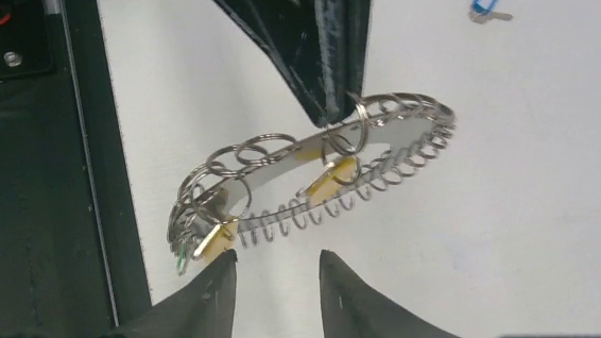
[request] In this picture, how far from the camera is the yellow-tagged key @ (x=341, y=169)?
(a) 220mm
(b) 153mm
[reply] (b)
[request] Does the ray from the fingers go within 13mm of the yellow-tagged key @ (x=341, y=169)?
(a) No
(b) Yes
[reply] (a)
